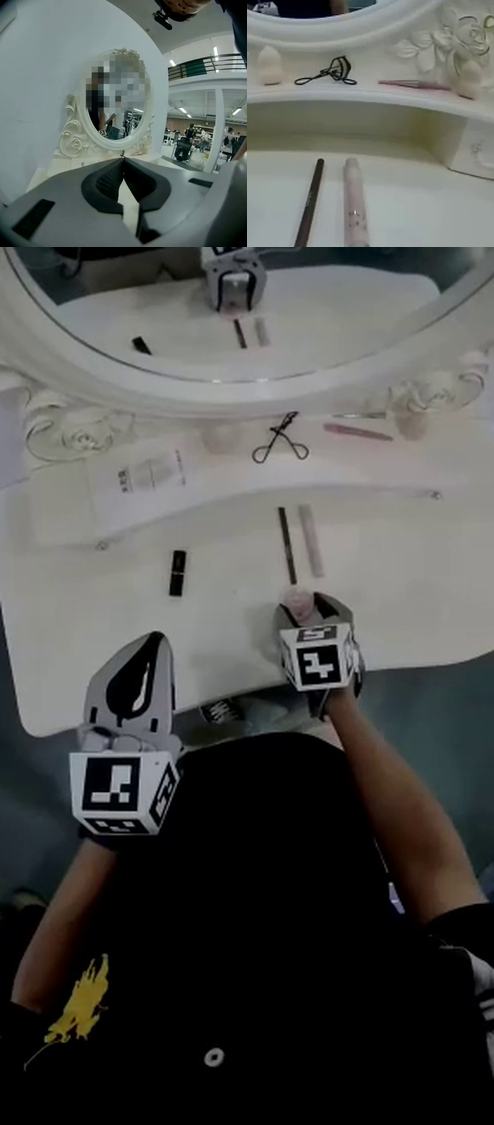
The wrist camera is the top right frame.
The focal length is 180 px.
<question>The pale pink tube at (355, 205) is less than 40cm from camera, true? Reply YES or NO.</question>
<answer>YES</answer>
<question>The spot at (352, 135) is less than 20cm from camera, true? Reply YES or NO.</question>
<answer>NO</answer>
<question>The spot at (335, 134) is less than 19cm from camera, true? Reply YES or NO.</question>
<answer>NO</answer>
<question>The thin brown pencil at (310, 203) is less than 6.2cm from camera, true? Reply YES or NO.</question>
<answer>NO</answer>
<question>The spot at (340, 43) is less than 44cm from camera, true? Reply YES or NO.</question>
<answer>YES</answer>
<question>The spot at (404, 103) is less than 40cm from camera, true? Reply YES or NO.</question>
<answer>YES</answer>
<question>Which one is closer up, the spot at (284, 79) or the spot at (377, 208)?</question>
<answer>I'd say the spot at (377, 208).</answer>
